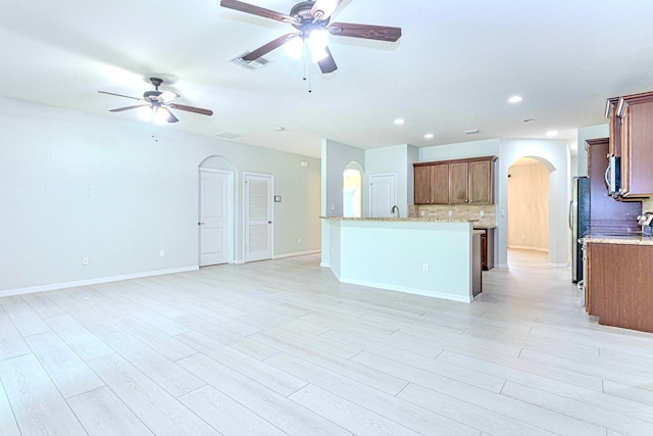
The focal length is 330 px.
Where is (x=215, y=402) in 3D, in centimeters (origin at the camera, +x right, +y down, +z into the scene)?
(-67, 112, 197)

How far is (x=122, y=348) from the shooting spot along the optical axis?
2754 millimetres

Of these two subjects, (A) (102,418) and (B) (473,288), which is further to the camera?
(B) (473,288)

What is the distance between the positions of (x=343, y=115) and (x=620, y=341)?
4.26 metres

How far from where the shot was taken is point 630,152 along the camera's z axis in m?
3.26

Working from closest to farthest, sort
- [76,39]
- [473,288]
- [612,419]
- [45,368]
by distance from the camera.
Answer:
[612,419], [45,368], [76,39], [473,288]

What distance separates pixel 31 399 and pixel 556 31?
4.68m

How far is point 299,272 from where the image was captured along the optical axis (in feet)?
20.6

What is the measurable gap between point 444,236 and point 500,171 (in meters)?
3.43

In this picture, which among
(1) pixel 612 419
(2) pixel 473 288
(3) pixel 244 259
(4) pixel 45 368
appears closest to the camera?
(1) pixel 612 419

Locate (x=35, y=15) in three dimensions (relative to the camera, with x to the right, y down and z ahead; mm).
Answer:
(-2273, -1577, 2545)

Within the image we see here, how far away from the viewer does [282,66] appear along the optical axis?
3410 millimetres

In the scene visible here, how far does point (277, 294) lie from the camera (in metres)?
4.55

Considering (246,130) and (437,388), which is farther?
(246,130)

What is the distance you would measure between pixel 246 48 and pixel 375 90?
172 centimetres

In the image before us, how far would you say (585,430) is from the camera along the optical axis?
170cm

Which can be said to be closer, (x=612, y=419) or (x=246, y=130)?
(x=612, y=419)

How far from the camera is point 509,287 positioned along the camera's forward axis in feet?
16.4

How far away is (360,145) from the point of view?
297 inches

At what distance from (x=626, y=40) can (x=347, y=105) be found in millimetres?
2972

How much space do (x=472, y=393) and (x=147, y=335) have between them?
2.78m

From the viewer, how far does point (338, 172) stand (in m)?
7.25

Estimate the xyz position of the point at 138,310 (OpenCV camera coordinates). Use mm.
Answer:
(-2201, 1085, 3812)
